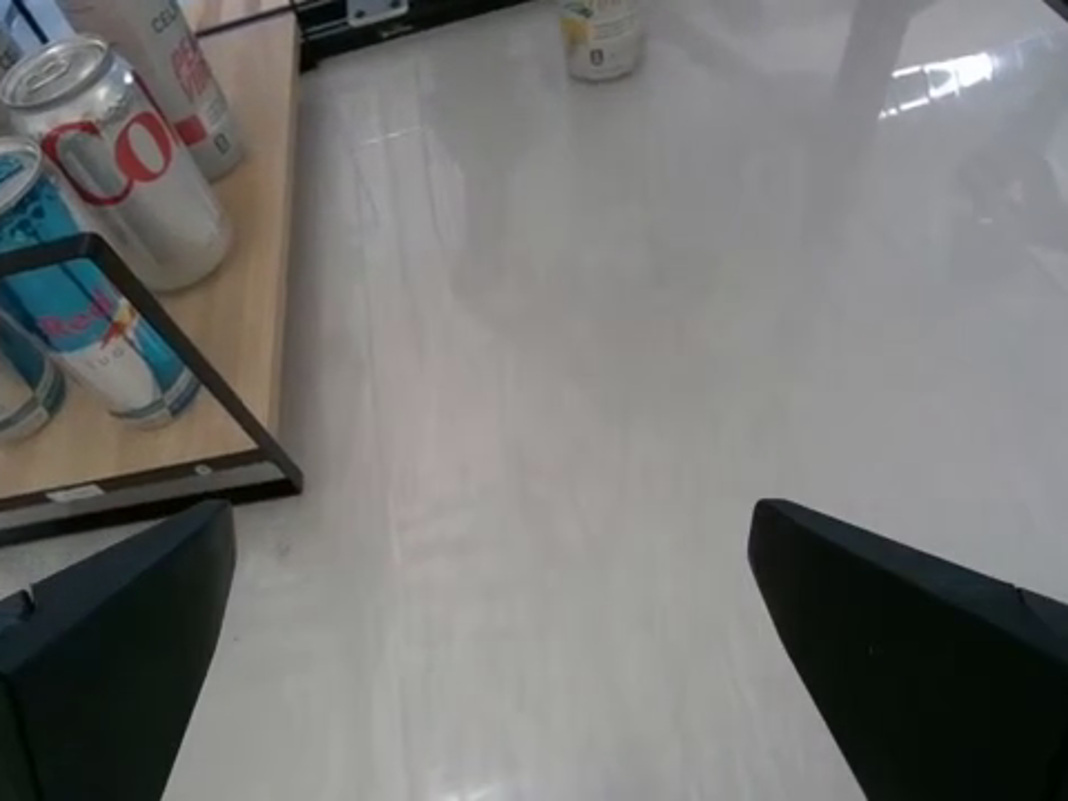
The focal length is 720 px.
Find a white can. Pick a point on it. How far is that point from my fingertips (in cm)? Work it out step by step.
Where the fingertips would meet: at (494, 533), depth ≈ 11.0 cm
White can: at (610, 54), depth ≈ 49.2 cm
Forward = object depth − fingertip depth = 49.2 − 11.0 = 38.2 cm
Right of the fingertips ≈ 11.6 cm
Down from the fingertips ≈ -26.1 cm
Distance = √(forward² + right² + down²) = √(38.2² + 11.6² + (-26.1)²) = 47.7 cm
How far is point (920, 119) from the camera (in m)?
0.426
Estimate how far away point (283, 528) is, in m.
0.371
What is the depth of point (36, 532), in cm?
40.0
